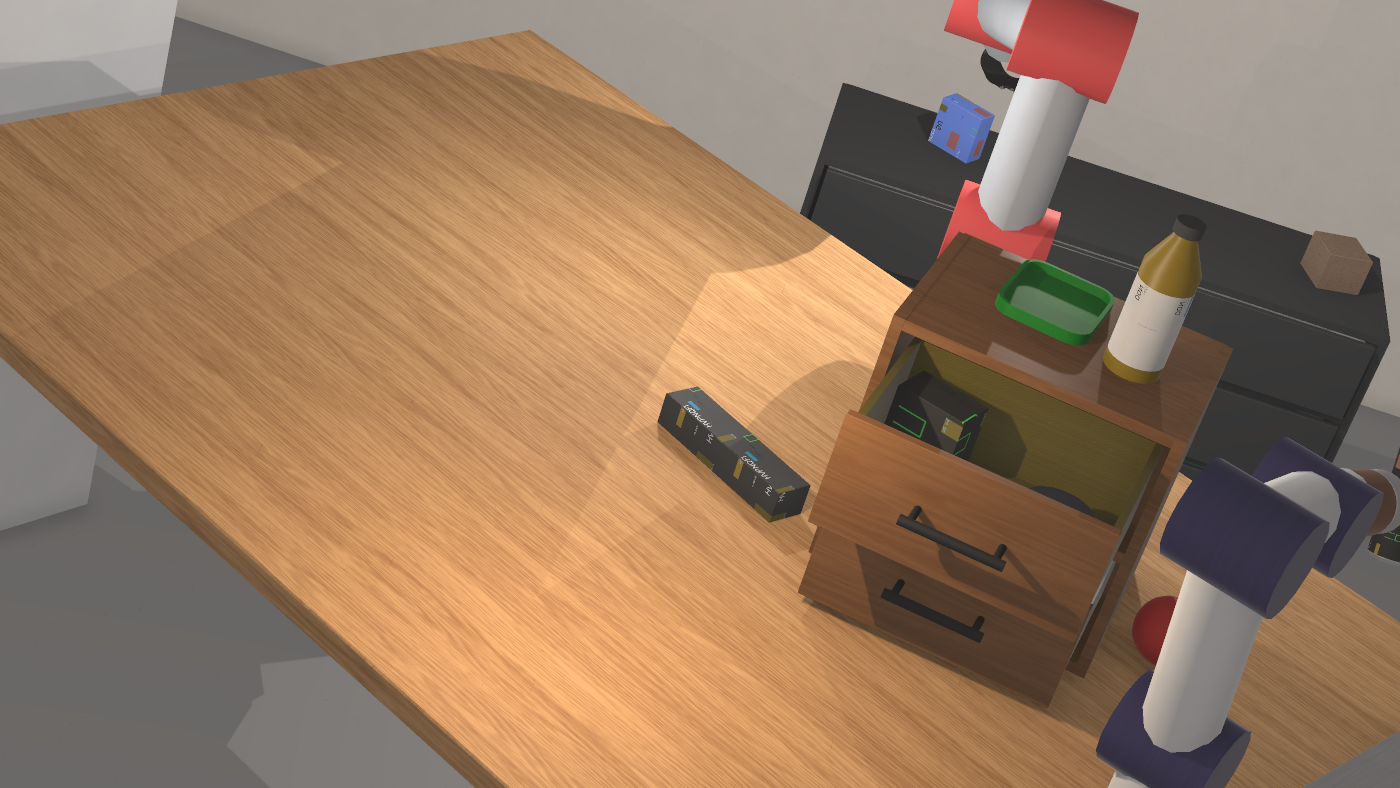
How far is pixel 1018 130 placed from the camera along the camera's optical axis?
296.8 cm

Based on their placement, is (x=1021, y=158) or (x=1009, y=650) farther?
(x=1021, y=158)

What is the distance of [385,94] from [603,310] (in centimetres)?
51.7

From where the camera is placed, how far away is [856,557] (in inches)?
101.77

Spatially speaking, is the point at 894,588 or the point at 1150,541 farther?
the point at 1150,541

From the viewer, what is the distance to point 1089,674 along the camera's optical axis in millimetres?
2671

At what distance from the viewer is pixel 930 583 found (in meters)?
2.566

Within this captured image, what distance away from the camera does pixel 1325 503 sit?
90.39 inches

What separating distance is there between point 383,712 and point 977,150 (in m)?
1.258

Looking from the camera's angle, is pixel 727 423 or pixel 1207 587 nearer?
pixel 1207 587

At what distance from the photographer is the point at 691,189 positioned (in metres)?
3.352

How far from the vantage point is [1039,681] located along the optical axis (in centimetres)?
256.6

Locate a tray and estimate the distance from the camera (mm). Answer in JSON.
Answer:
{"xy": [1055, 302], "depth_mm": 2683}

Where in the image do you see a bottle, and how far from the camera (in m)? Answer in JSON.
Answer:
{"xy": [1157, 304], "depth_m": 2.544}

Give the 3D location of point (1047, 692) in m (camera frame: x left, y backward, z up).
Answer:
(-0.343, -2.568, -0.295)

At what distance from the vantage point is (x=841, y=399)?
9.859ft

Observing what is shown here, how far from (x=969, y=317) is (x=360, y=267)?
2.457 feet

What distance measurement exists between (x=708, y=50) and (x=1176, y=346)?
106.05 inches

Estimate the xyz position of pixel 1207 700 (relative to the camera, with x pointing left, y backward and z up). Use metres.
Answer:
(-0.430, -2.207, -0.260)
